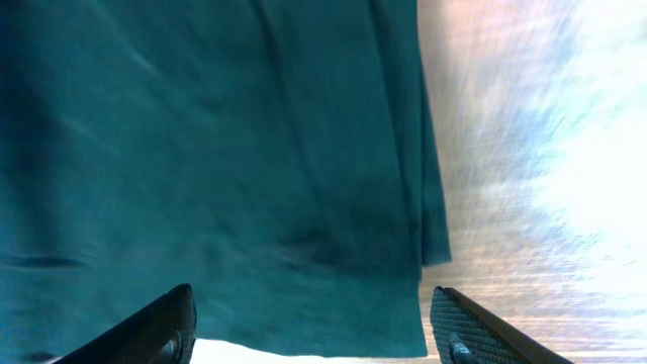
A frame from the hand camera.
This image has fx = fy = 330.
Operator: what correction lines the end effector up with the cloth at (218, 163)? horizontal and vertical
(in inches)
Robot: 1.5 in to the left, then 1.0 in up
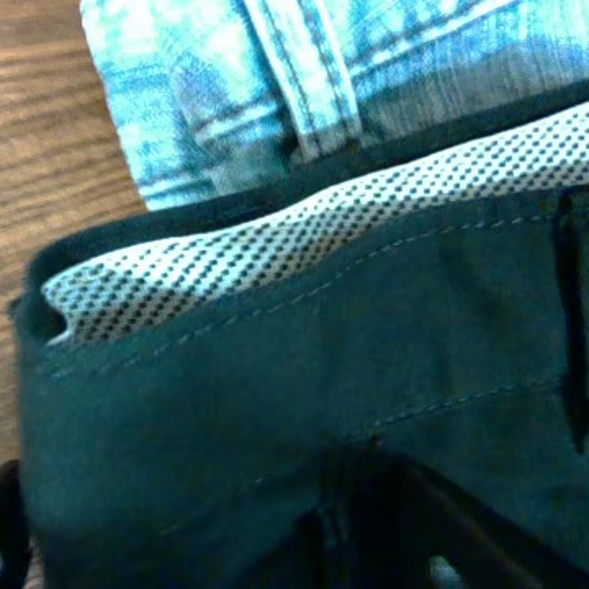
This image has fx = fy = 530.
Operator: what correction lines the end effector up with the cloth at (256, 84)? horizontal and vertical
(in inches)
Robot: 0.2 in to the right, then 2.6 in up
